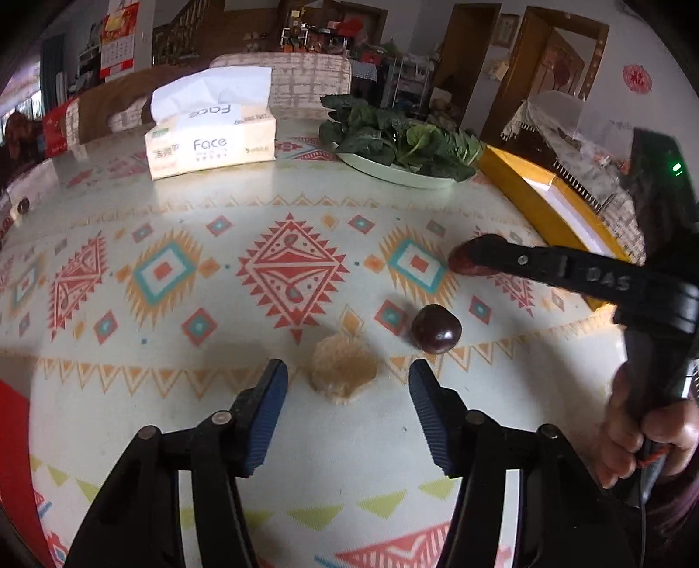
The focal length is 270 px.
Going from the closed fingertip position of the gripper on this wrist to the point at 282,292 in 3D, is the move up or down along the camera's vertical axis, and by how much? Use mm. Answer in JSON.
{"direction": "up", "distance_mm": 36}

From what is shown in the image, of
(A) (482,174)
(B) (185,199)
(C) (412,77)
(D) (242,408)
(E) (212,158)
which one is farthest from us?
(C) (412,77)

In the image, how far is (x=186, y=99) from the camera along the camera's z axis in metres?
0.18

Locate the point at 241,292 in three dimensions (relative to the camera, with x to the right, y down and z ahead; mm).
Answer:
(-64, -1, 153)

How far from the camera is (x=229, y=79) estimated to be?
19.2 centimetres

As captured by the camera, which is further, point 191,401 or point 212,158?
point 212,158

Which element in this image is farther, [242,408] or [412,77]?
[412,77]

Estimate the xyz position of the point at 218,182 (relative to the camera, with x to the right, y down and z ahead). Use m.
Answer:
(-0.127, -0.110, 0.224)

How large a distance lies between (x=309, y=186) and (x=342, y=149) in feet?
0.20

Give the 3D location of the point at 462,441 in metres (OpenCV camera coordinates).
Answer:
(0.034, 0.044, 0.066)

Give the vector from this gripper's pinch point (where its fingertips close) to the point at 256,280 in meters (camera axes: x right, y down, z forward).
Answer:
(-0.058, -0.044, 0.031)

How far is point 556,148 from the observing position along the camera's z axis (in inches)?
38.80

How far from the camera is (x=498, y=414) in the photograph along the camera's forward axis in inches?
5.13

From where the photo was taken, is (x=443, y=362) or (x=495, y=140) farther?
(x=495, y=140)

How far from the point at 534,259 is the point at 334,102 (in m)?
0.31

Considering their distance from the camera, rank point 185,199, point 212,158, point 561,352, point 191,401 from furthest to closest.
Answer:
point 212,158 > point 185,199 > point 561,352 > point 191,401

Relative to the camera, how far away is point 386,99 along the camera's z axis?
299.1 centimetres

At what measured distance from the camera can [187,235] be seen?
17.5cm

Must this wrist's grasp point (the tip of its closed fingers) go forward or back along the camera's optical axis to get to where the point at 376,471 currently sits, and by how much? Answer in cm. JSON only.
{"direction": "back", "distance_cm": 2.5}

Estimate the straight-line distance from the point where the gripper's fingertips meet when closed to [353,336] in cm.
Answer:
2.2

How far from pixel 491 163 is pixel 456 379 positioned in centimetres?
36.9

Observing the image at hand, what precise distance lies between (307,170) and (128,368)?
0.24 m

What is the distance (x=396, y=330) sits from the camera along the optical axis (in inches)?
6.17

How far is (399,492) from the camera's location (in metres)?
0.10

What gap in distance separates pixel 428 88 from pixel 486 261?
13.060 feet

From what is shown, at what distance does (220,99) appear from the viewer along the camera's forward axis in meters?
0.20

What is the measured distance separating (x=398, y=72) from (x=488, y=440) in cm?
406.0
